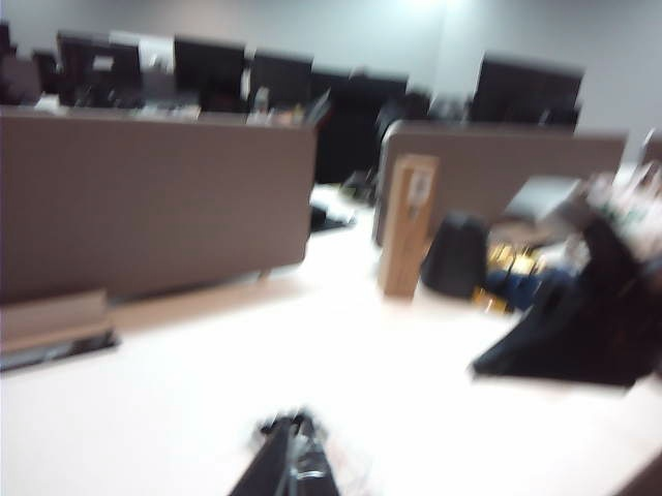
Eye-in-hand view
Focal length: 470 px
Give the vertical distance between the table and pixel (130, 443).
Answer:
0.0 cm
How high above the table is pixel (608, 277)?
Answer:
32.2 cm
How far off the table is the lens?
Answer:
42.8 cm
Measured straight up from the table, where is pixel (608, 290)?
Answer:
31.6 cm
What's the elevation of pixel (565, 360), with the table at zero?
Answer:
27.4 cm
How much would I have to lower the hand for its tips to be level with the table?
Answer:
35.9 cm
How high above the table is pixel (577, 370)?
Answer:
26.8 cm
